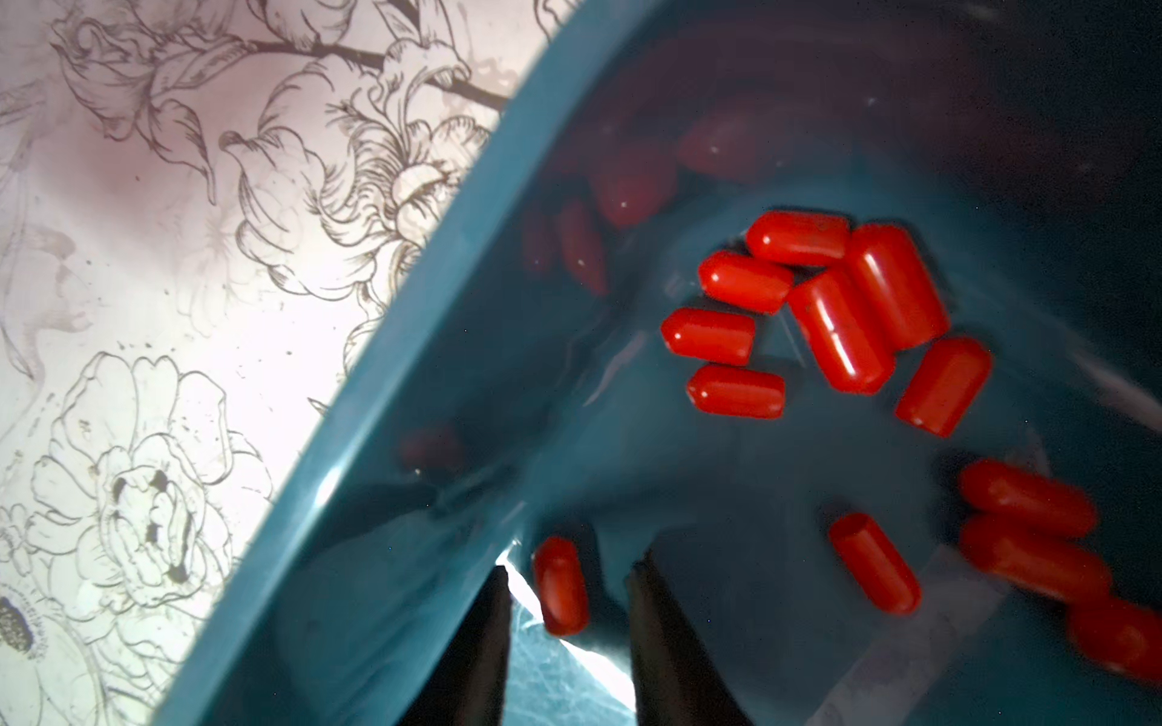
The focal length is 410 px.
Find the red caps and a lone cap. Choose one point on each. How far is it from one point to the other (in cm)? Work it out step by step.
Red caps: at (837, 302), depth: about 7.9 cm
Lone cap: at (561, 584), depth: about 9.3 cm
Gap across the image: about 7.9 cm
Depth gap = 9.3 - 7.9 = 1.4 cm
Total distance = sqrt(gap across the image^2 + depth gap^2) = sqrt(7.9^2 + 1.4^2) = 8.0 cm
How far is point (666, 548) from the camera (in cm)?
9.5
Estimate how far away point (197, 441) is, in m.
0.131
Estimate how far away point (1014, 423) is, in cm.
8.0
